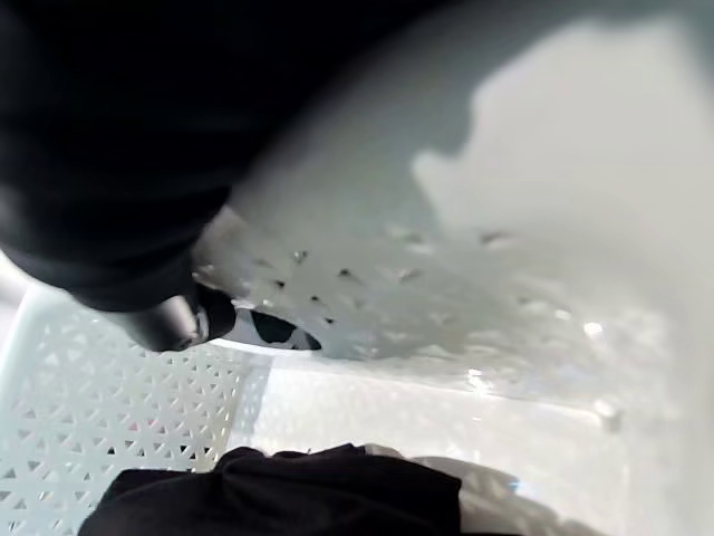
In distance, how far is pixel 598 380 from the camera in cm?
13.5

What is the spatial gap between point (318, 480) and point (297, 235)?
6.5cm

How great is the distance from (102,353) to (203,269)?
0.178 meters

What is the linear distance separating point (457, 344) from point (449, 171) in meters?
0.086

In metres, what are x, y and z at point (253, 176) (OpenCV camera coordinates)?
(-0.020, -0.022, 0.070)

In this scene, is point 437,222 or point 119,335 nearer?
point 437,222

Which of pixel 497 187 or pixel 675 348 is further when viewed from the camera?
pixel 675 348

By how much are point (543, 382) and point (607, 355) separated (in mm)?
53

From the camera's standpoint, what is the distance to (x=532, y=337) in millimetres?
113

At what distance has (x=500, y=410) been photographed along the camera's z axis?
217 mm

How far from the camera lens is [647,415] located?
14.2 cm

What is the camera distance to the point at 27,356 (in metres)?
0.197

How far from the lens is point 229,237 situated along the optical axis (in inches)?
3.56

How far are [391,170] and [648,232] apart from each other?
5.6 cm

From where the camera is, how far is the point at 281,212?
0.078 m

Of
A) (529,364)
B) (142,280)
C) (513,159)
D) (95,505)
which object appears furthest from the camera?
(95,505)

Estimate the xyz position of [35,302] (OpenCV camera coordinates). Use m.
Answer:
(-0.188, 0.012, 0.201)

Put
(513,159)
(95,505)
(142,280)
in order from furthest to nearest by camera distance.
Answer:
(95,505)
(142,280)
(513,159)

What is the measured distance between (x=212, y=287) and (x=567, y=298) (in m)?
0.109

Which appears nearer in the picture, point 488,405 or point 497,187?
point 497,187

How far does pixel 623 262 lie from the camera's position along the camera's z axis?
0.079 meters

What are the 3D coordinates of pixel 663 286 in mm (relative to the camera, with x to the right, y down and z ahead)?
(79, 1, 84)

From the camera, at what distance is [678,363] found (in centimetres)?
10.4
